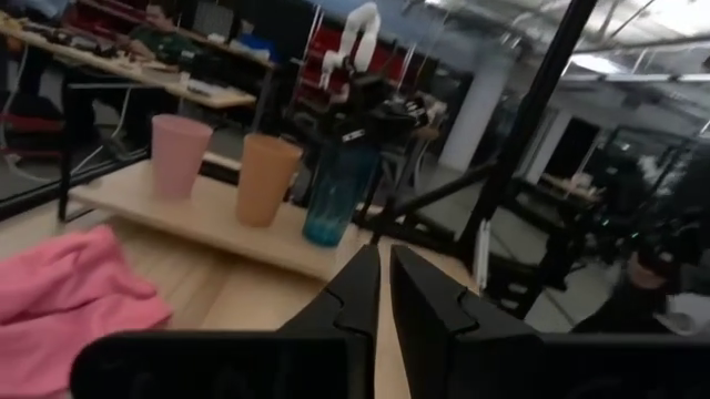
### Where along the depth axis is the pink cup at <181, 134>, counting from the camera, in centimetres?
49.7

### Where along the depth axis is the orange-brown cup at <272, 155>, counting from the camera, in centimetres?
49.7

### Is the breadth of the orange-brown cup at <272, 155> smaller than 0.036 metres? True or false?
false

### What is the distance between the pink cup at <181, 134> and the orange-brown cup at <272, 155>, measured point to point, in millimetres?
130

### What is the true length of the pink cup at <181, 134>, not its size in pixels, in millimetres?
126

